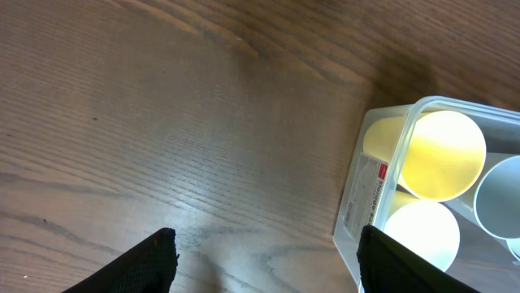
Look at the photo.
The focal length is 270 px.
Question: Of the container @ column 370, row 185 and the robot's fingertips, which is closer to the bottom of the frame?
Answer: the robot's fingertips

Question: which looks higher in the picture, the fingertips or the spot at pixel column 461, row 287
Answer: the fingertips

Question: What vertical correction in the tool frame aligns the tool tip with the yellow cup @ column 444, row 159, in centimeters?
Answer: down 4.3 cm

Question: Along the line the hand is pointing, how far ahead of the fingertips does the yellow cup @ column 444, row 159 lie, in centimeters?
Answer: 13.8 cm

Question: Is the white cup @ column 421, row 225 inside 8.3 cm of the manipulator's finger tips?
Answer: no

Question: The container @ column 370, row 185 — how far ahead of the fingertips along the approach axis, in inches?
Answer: 5.0 in

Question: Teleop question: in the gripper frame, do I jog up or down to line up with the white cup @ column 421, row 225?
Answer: down

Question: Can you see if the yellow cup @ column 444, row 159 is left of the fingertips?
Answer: no

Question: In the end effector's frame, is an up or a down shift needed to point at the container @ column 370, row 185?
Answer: down

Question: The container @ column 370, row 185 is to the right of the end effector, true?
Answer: yes

